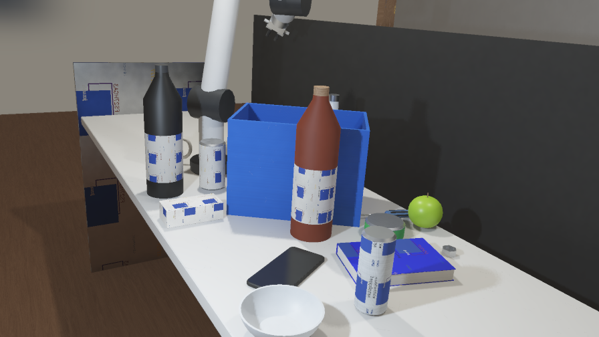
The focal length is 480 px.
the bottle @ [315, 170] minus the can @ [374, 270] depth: 0.206 meters
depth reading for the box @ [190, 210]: 1.014 meters
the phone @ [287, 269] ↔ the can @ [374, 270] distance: 0.191 meters
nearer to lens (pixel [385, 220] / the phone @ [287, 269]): the phone @ [287, 269]
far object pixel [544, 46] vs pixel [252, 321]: pixel [544, 46]
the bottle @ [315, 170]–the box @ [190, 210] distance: 0.287 meters
